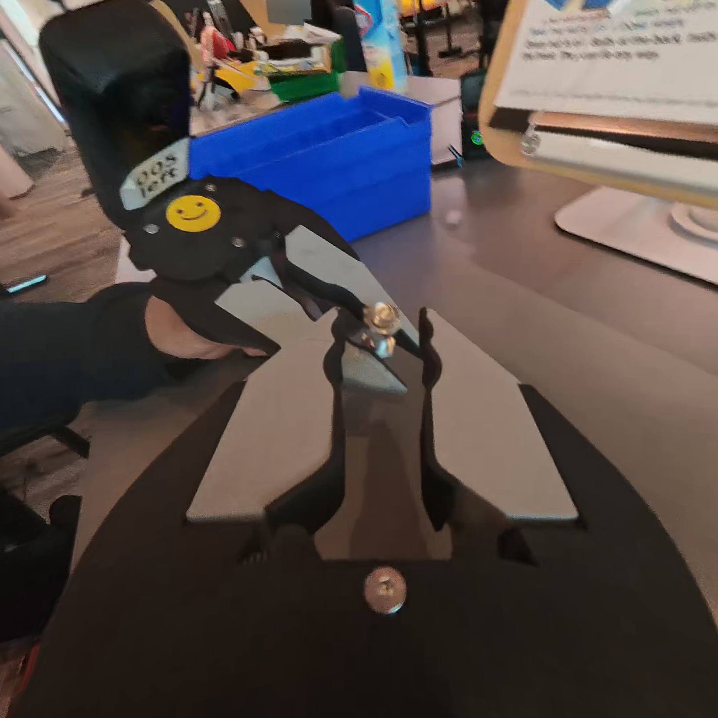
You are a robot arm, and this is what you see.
Estimate the distance from the camera to point column 249, row 5. Answer in a sentence.
Answer: Point column 249, row 5 sits about 132.1 centimeters away.
Would you say point column 198, row 259 sits under 9 centimeters away from the camera? Write 1 for yes and 0 for no.
Answer: 0
Is point column 584, row 137 out past 9 centimeters from the camera? Write 1 for yes and 0 for no.
Answer: 1
which of point column 191, row 376 and point column 567, row 149 does the camera see from farther away
Answer in a sentence.
Answer: Point column 191, row 376 is the farther one.
the depth at point column 387, row 150? Tell me briefly.
Answer: Looks like 32.5 centimeters.
If I'm looking through this camera, how far away is point column 122, row 323? Tell me briefly.
Answer: About 27.6 centimeters from the camera.
Not the pixel distance, the real one: how far is point column 584, row 137 from point column 198, row 259? Tell me briefly.
Answer: About 24.4 centimeters.
